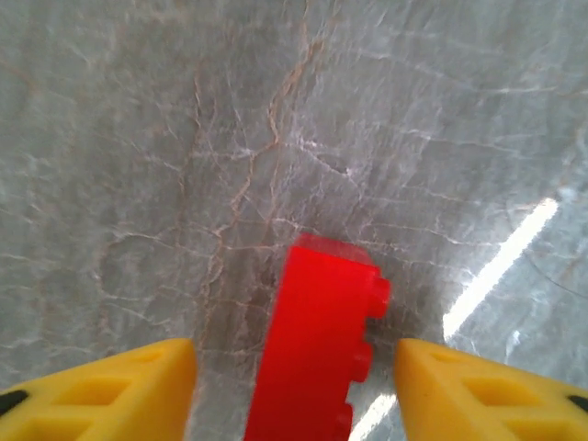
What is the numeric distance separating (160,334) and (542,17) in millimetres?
144

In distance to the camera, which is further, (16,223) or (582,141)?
(16,223)

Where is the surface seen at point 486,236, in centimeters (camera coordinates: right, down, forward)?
(5.6, 0.4, 10.2)

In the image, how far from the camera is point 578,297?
0.100 m

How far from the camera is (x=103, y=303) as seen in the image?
11.8 centimetres

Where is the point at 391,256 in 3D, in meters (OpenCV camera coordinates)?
(0.030, 0.010, 0.106)

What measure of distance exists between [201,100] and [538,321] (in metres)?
0.118

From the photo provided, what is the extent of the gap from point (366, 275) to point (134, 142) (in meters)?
0.083

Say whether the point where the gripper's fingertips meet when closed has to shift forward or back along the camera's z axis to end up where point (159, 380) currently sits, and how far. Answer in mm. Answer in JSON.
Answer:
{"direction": "back", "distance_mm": 23}

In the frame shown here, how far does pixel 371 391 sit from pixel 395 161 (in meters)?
0.069

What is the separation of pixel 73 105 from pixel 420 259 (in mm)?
118

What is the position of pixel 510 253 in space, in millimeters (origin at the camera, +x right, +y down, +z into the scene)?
(63, 9, 102)

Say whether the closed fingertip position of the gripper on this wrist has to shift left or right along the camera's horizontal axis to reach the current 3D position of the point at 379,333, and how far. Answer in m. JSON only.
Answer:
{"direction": "right", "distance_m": 0.026}

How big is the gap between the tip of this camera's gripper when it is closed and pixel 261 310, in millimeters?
22

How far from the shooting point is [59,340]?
0.120 metres

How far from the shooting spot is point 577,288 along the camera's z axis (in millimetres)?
100

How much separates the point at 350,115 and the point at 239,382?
0.089 meters

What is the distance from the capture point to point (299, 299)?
0.244 ft

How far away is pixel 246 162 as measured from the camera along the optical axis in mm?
109

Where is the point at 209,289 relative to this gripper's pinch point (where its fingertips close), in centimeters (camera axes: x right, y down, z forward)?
(-2.6, -1.3, 1.9)

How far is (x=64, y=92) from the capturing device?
0.114m

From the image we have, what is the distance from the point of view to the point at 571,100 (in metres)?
0.097

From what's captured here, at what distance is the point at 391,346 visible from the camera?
107 mm
